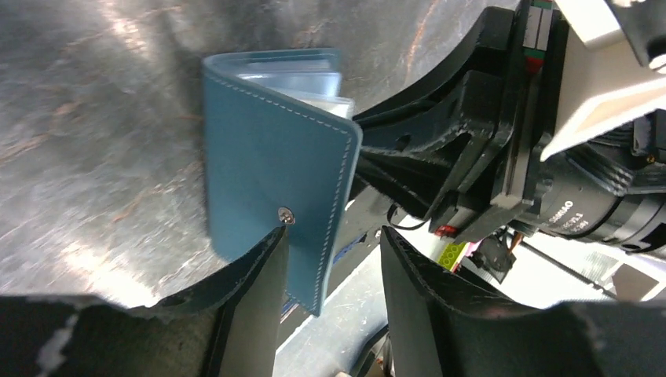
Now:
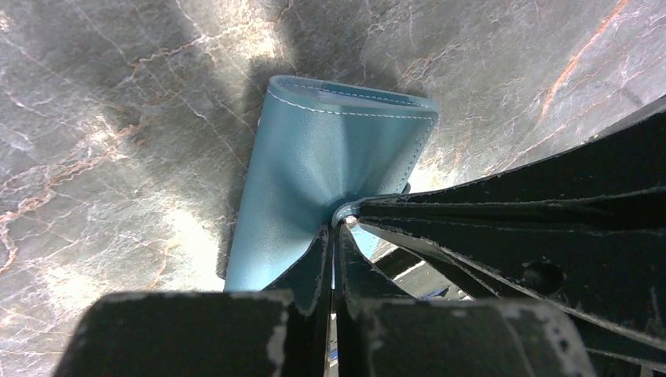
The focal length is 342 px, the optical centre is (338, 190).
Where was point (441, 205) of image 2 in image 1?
moved
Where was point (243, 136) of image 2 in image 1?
[169, 108]
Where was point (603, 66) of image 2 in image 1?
[444, 30]
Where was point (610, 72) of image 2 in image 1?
[450, 35]
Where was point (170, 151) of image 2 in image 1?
[105, 126]
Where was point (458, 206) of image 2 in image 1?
moved
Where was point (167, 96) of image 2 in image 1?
[96, 76]
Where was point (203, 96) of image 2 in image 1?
[128, 74]
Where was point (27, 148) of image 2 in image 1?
out of view
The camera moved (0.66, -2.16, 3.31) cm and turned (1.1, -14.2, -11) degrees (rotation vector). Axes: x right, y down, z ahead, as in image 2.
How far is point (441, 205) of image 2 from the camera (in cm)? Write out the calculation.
In image 1: it moved, so can't triangulate
Estimated depth ≈ 11.2 cm
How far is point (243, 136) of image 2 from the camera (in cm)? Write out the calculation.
In image 1: (169, 108)
Lens distortion: small
With the camera's turn undone = (169, 108) rotated by (-1.1, 14.2, 11) degrees = (281, 101)
Parallax in x = 281 - 243 = 38 px
Pixels from centre = 281 - 338 = -57 px
Depth = (focal length * move right - pixels from centre * move ahead) / parallax = (342 * 0.66 - (-57) * 3.31) / 38 = (225.72 - (-188.67)) / 38 = 414.39 / 38 = 10.9 cm
